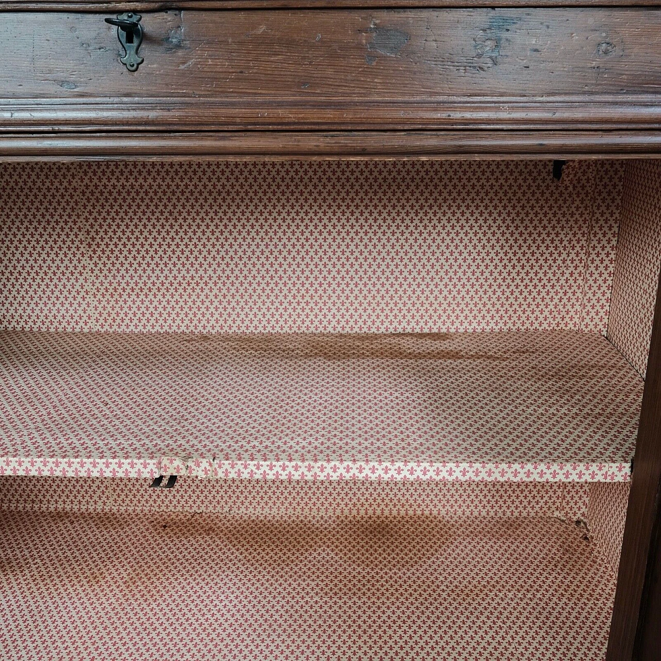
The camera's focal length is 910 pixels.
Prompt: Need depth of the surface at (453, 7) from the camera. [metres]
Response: Approx. 1.121 m

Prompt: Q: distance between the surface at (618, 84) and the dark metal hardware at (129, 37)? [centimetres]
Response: Approx. 61.9 cm

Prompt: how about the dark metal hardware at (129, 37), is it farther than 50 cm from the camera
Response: Yes

